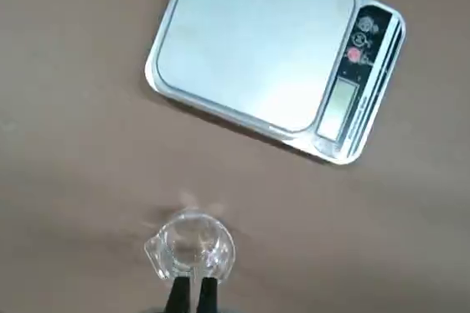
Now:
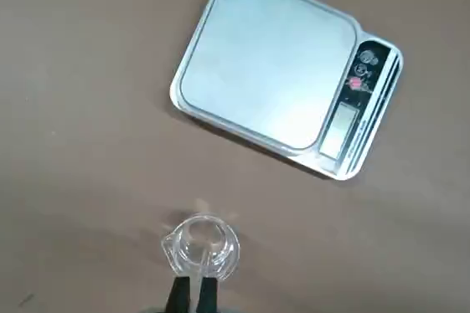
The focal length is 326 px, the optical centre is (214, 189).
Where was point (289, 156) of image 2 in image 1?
[283, 139]
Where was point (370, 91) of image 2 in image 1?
[371, 64]
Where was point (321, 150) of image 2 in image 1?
[318, 131]
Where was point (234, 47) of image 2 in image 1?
[216, 16]
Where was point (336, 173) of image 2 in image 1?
[336, 157]
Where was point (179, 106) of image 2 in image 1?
[157, 88]
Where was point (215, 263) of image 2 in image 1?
[208, 263]
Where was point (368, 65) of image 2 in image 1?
[367, 34]
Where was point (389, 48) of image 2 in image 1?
[390, 14]
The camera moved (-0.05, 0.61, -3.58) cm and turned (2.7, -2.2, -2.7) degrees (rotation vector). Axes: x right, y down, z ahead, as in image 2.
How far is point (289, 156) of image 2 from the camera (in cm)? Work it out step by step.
Same point in image 1: (283, 139)
Lens distortion: small
With the camera's turn undone = (283, 139) rotated by (-2.7, 2.2, 2.7) degrees = (298, 158)
Parallax in x = 298 − 289 = 9 px, too small to triangulate
Depth ≈ 31.9 cm
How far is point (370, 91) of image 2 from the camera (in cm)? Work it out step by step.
Same point in image 1: (371, 64)
Lens distortion: small
With the camera's turn undone = (371, 64) rotated by (-2.7, 2.2, 2.7) degrees = (389, 87)
Parallax in x = 389 − 370 = 19 px
Pixels from centre = 389 − 214 = 175 px
Depth = (focal length × move right − pixels from centre × move ahead) ÷ parallax = (326 × (-0.05) − 175 × (-3.58)) ÷ 19 = (-16.3 − (-626.5)) ÷ 19 = 610.2 ÷ 19 = 32.1 cm
